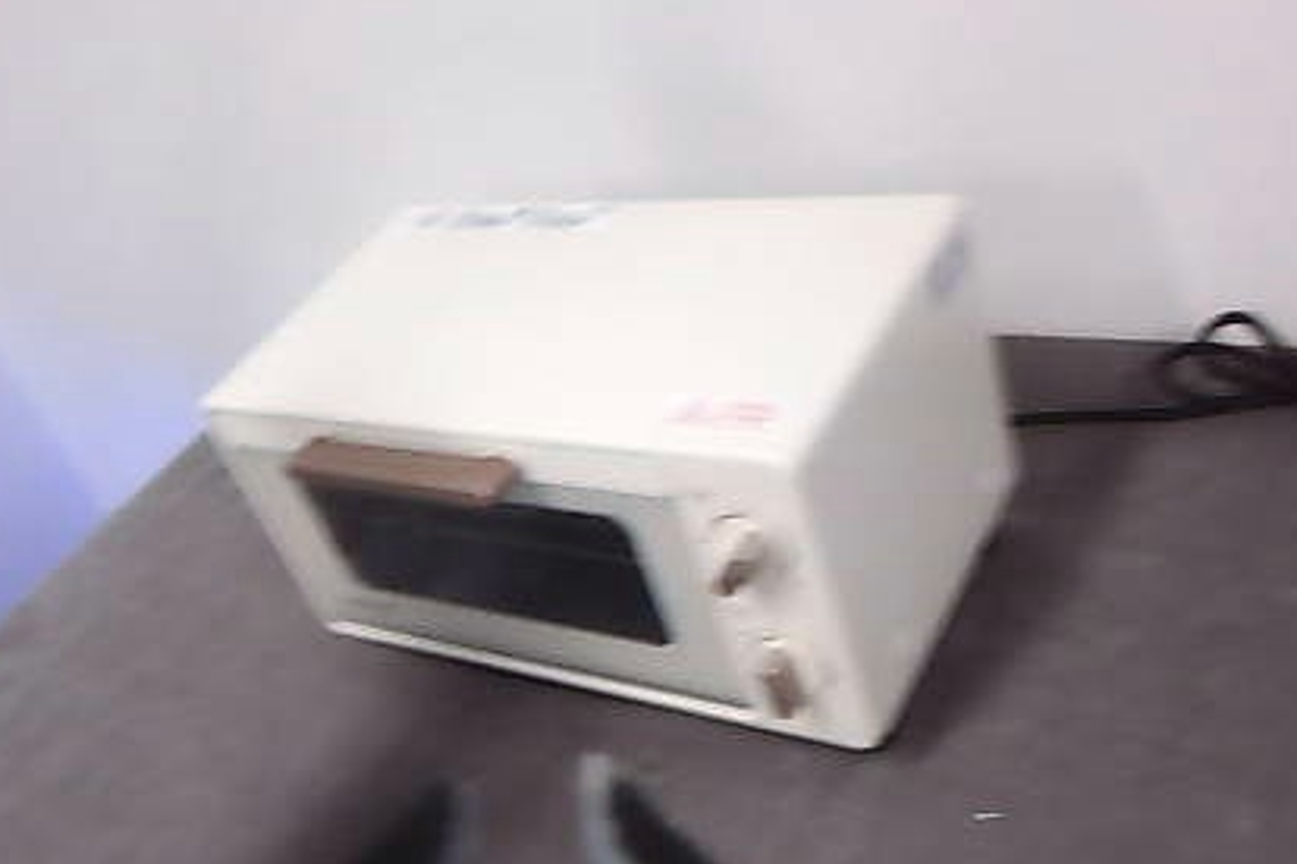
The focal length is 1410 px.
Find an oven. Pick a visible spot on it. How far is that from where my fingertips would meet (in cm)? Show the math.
Where the fingertips would meet: pixel (536, 813), depth: about 13.4 cm
Oven: pixel (623, 450), depth: about 60.3 cm
Forward = object depth - fingertip depth = 60.3 - 13.4 = 46.9 cm
Right of the fingertips: about 3.7 cm
Down from the fingertips: about -6.4 cm
Distance = sqrt(forward^2 + right^2 + down^2) = sqrt(46.9^2 + 3.7^2 + (-6.4)^2) = 47.5 cm
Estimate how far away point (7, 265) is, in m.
1.453
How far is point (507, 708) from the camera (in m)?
0.798
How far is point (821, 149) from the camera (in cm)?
87.2
